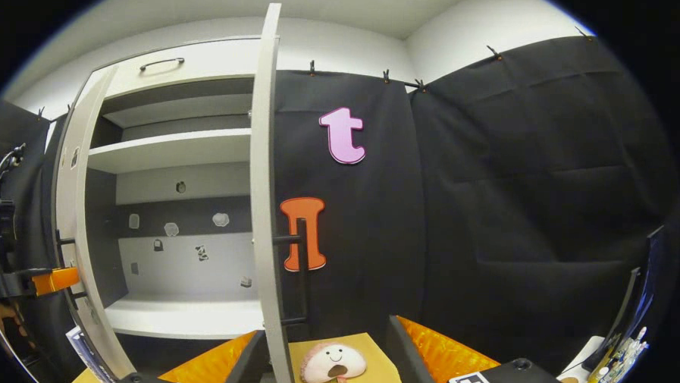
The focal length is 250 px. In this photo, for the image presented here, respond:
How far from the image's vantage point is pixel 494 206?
2.869ft

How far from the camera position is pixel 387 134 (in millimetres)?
1147

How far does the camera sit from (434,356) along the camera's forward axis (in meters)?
0.082

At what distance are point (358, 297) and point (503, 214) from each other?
747mm

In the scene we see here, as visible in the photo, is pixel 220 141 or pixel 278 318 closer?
pixel 278 318

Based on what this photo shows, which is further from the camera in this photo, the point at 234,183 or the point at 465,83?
the point at 465,83

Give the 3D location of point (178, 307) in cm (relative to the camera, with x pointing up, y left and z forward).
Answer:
(-35.7, 45.9, 50.0)

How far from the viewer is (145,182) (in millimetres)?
613

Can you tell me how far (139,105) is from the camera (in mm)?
458

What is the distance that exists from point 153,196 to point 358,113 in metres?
0.953

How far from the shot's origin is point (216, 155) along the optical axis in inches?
24.14

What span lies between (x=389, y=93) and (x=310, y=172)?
70.0cm

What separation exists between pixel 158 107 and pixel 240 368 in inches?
29.30

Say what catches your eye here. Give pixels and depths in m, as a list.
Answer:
- plush toy (333, 362): 0.566 m

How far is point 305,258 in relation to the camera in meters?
0.239

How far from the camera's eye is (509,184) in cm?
82.0

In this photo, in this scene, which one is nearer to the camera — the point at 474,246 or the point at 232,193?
the point at 232,193

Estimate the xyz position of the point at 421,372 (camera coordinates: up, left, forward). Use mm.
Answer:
(-82, -37, 70)
